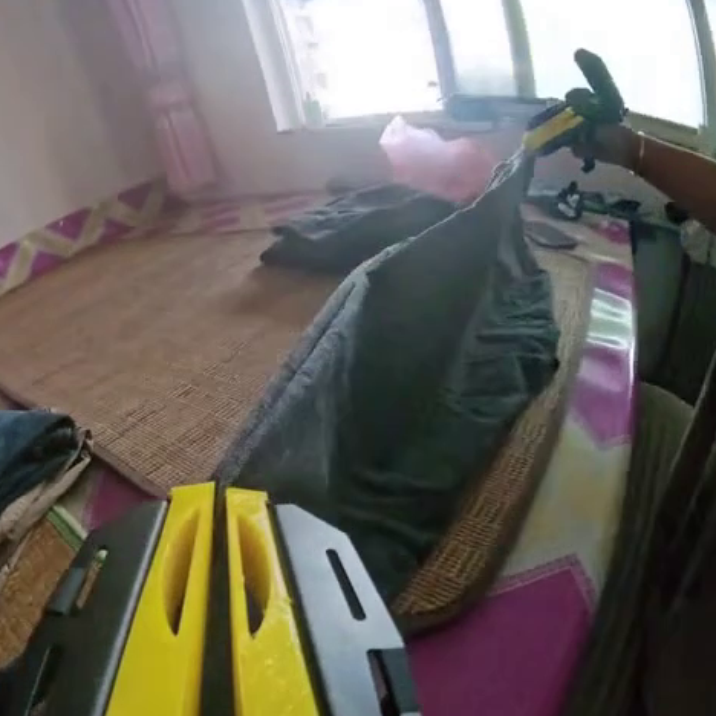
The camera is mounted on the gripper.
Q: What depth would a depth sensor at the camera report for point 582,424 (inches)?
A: 20.5 in.
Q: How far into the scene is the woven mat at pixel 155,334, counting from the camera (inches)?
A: 32.0 in.
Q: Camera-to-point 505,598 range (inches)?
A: 12.9 in.
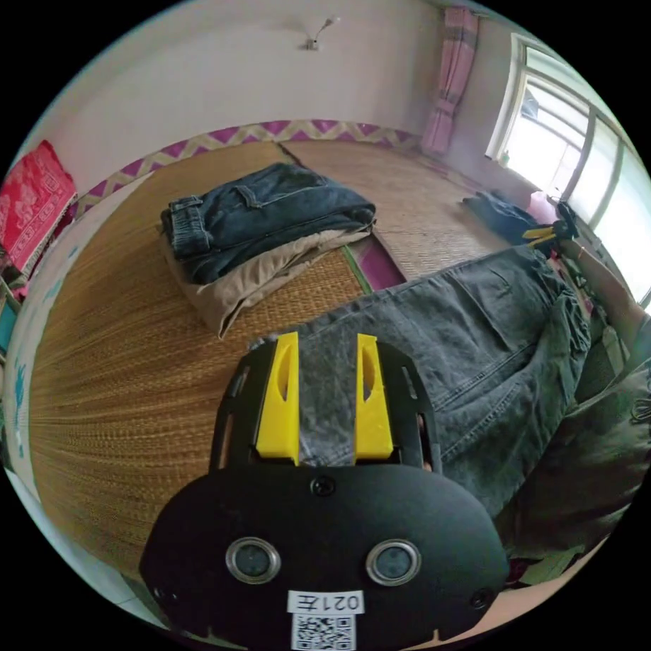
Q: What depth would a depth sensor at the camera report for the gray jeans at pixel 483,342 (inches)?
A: 11.8 in.
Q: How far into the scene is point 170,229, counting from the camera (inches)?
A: 11.0 in.
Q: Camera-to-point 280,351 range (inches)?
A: 4.1 in.
